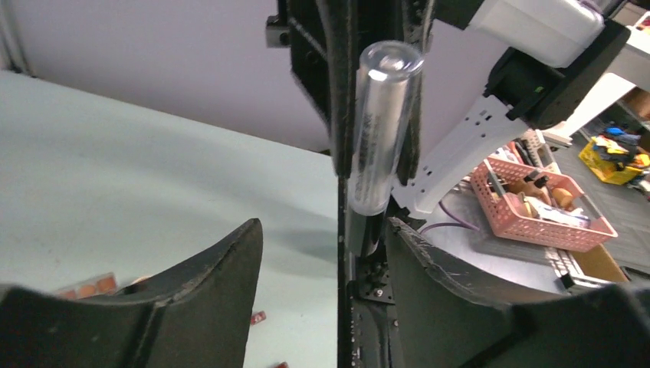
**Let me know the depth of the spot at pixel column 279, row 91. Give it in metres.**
approx. 0.728 metres

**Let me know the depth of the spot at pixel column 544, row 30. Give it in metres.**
approx. 0.301 metres

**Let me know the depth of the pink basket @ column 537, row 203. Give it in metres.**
approx. 0.799 metres

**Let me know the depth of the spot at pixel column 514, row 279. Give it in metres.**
approx. 0.681 metres

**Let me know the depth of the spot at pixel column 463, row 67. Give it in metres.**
approx. 0.664 metres

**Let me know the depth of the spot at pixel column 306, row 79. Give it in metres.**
approx. 0.144 metres

